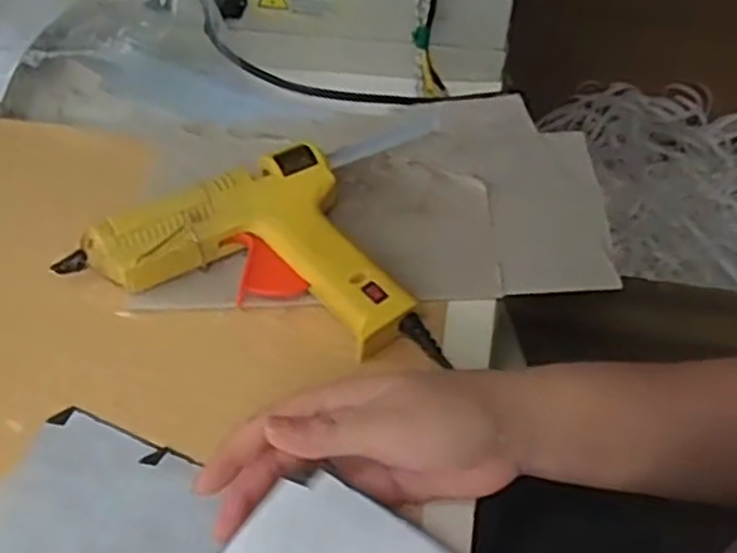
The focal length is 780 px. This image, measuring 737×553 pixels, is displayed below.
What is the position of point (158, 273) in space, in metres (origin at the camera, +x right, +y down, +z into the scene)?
(-0.129, -0.002, 0.473)

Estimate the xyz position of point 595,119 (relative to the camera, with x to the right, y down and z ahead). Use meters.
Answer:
(0.399, -0.277, 1.429)

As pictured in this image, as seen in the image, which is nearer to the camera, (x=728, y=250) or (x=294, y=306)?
(x=294, y=306)

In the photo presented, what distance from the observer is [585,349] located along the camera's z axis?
68.1cm

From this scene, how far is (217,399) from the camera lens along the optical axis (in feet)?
1.47

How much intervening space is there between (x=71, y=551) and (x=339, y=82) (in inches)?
20.39

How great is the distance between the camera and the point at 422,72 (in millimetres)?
717

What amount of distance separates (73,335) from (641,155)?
3.760ft

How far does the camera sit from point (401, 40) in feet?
2.37

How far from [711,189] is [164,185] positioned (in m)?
1.05

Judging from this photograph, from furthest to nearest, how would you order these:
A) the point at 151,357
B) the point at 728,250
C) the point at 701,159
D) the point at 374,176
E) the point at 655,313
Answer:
1. the point at 701,159
2. the point at 728,250
3. the point at 655,313
4. the point at 374,176
5. the point at 151,357

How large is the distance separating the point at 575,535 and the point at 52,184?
425 mm

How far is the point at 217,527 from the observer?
0.36 m

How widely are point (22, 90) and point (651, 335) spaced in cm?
57.2

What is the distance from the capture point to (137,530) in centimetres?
38.7

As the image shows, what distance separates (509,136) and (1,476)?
1.365ft

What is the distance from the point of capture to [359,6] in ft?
2.33

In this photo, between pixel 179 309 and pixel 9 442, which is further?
pixel 179 309

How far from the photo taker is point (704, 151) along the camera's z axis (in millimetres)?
1400

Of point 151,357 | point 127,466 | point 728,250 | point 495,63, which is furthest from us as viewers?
point 728,250

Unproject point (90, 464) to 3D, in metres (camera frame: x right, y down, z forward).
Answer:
(-0.151, 0.102, 0.414)

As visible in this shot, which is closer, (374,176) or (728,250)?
(374,176)

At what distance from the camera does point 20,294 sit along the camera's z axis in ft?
1.63
